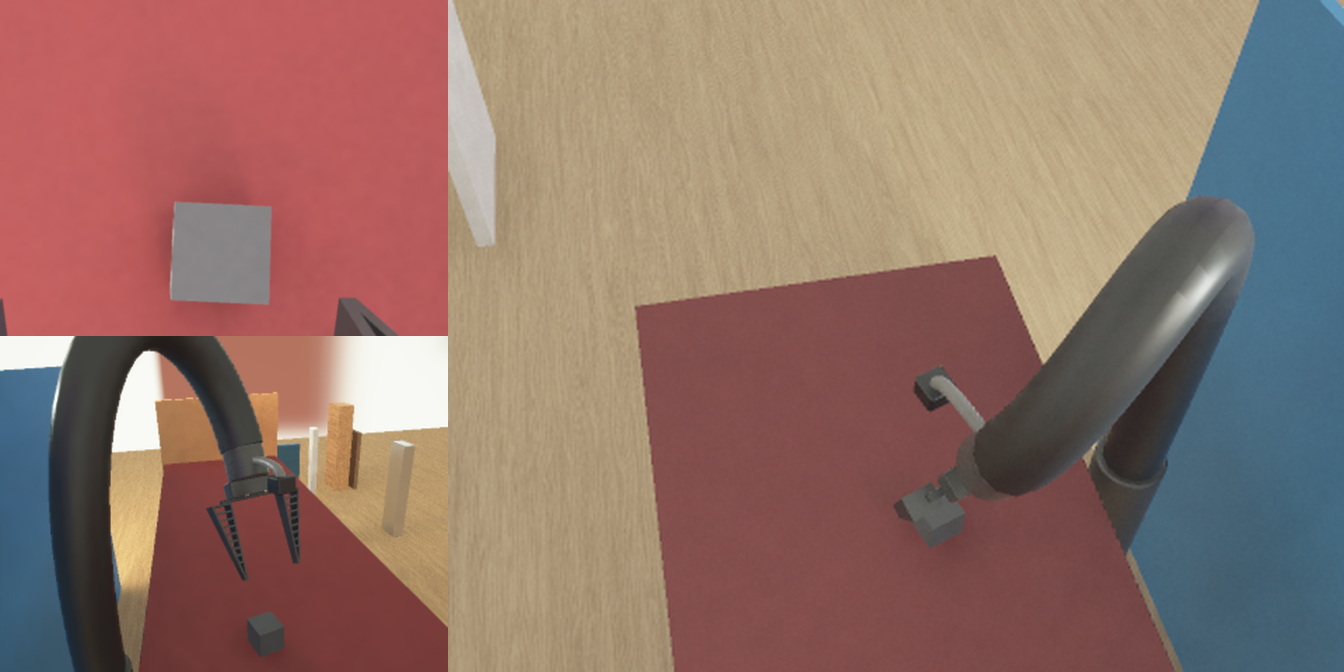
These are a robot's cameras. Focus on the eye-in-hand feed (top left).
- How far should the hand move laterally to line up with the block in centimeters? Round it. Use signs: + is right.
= +2
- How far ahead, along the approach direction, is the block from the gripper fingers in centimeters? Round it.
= 8
